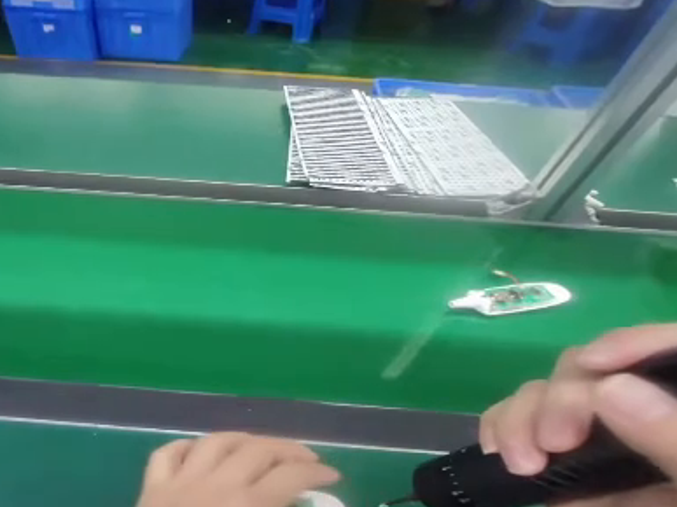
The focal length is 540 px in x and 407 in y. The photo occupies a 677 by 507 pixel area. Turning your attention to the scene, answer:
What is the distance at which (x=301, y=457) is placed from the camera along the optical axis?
28.8 cm

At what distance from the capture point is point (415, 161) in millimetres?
728

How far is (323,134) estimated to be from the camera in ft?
2.411

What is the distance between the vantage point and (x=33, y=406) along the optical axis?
1.056 feet

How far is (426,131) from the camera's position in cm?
82.2

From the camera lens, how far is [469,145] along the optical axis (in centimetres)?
80.0

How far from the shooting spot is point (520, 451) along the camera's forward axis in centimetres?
19.9

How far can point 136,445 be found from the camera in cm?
32.5
